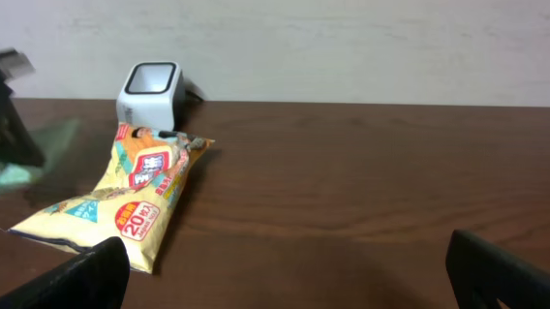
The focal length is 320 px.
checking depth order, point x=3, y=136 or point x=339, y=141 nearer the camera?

point x=3, y=136

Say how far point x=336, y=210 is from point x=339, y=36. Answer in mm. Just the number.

331

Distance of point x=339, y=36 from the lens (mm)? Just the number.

540

